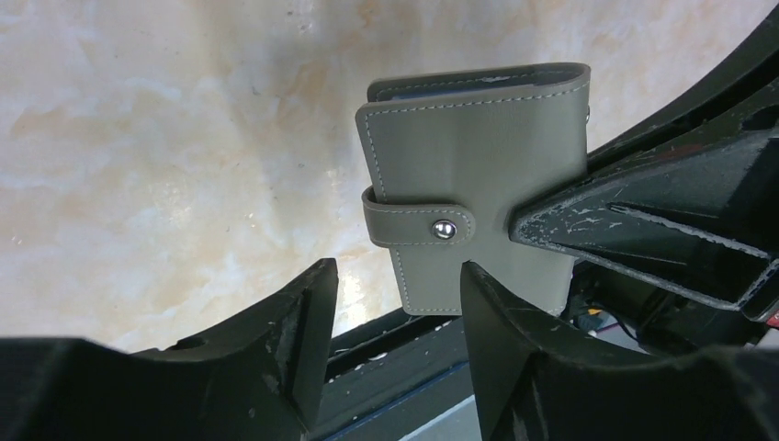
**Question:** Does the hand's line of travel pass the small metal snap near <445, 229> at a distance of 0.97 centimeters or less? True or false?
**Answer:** False.

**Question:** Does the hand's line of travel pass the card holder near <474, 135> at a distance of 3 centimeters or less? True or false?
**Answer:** False.

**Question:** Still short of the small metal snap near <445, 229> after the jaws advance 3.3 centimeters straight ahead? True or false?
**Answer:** False.

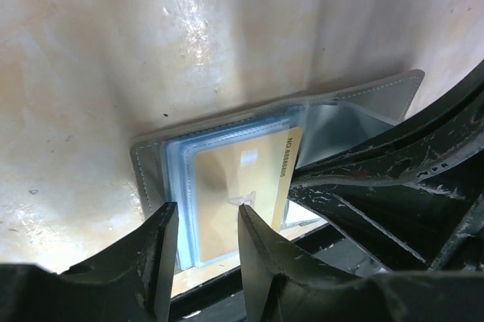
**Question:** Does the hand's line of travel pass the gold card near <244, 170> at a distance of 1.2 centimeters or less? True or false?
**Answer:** False.

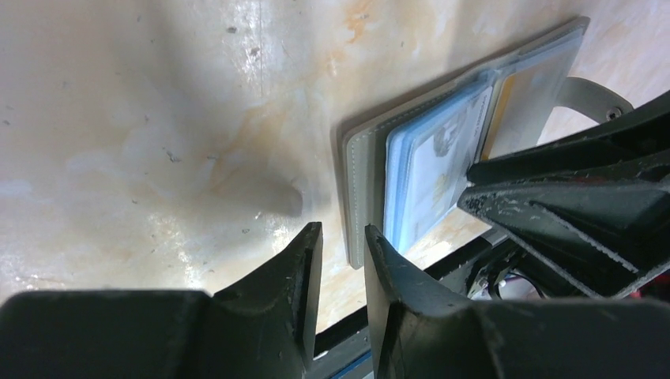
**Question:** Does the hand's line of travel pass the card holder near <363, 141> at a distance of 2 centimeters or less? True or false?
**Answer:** False.

